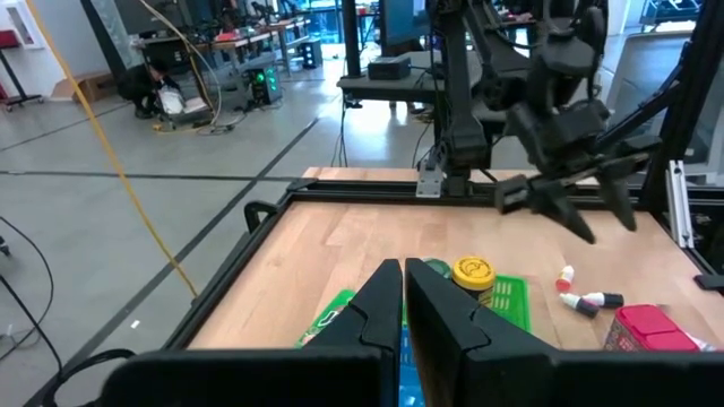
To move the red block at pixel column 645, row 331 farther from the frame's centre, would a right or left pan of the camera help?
left
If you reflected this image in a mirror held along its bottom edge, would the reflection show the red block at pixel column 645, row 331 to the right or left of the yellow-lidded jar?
right
